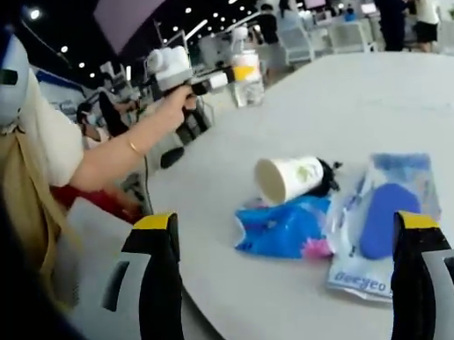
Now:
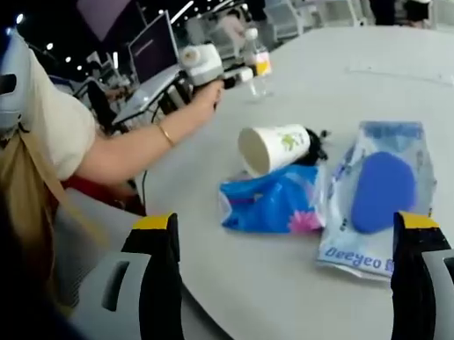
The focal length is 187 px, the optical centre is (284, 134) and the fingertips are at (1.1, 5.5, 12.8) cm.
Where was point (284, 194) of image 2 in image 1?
[298, 223]
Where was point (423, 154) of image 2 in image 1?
[430, 184]
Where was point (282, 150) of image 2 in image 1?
[297, 181]
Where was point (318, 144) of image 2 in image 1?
[330, 175]
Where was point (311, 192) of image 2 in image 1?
[324, 221]
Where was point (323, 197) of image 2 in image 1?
[334, 226]
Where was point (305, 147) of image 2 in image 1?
[319, 178]
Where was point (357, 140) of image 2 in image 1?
[367, 171]
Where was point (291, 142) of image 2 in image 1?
[306, 174]
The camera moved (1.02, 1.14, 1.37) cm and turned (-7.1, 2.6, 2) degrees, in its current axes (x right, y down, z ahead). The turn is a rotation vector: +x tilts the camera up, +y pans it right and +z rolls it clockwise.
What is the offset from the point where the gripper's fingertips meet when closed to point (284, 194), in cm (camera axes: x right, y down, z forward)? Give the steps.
Same point in image 1: (298, 223)
Lens distortion: small
With the camera's turn undone = (298, 223) rotated by (7.1, -2.6, -2) degrees = (292, 195)
Shift in x = 292 − 284 = 8 px, too small to triangulate
Estimated depth ≈ 20.0 cm
Right of the camera ≈ 0.0 cm
Down from the camera ≈ 6.7 cm
Offset = (right, down, depth) − fingertips = (0.0, 6.7, 20.0) − (1.1, 5.5, 12.8) = (-1.1, 1.2, 7.2) cm
If I closed now, would that point be between the fingertips? no
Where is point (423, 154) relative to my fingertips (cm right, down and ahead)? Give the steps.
Same point in image 1: (430, 184)
Lens distortion: too large to triangulate
Estimated depth ≈ 18.9 cm
Right of the camera ≈ 17.8 cm
Down from the camera ≈ 2.5 cm
Offset = (right, down, depth) − fingertips = (17.8, 2.5, 18.9) − (1.1, 5.5, 12.8) = (16.7, -3.0, 6.1) cm
If I closed now, would that point be between the fingertips? no
